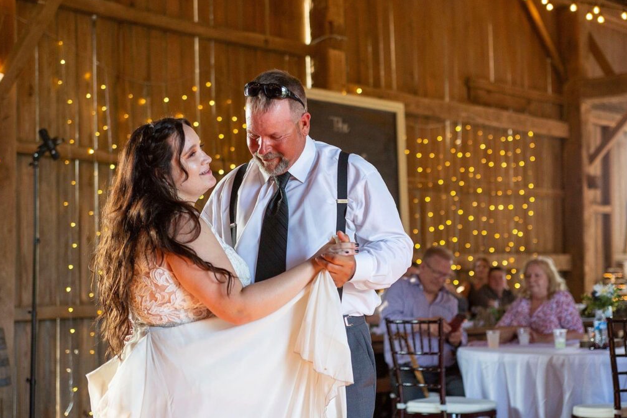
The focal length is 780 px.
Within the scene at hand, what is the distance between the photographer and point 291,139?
7.97ft

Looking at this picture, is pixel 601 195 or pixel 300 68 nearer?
pixel 300 68

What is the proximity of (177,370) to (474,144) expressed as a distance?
29.1 feet

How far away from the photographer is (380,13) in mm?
9373

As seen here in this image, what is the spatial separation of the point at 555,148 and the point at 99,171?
282 inches

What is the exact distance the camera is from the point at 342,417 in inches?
82.4

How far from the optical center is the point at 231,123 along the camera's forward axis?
7.59 metres

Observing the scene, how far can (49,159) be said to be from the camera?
6340 mm

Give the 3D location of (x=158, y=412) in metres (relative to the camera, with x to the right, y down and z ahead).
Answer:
(-0.38, 0.50, 1.92)

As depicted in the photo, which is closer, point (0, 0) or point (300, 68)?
point (0, 0)

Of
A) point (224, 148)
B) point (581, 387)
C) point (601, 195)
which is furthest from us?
point (601, 195)

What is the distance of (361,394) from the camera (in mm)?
2295

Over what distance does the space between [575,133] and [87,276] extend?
7544 millimetres

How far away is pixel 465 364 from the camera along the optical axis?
5266 millimetres

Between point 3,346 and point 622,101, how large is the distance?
10020 mm

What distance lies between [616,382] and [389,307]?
5.62 ft

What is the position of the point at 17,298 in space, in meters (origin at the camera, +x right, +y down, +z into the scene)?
(-2.30, 0.69, 6.09)

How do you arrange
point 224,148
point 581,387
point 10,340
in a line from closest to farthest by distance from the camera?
point 581,387 < point 10,340 < point 224,148

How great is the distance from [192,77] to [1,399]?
3.29 meters

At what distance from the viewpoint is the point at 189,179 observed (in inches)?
81.0

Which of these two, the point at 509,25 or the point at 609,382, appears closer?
the point at 609,382

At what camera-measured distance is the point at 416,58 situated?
9771 millimetres

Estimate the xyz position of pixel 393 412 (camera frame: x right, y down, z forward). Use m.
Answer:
(0.57, 1.45, 5.56)
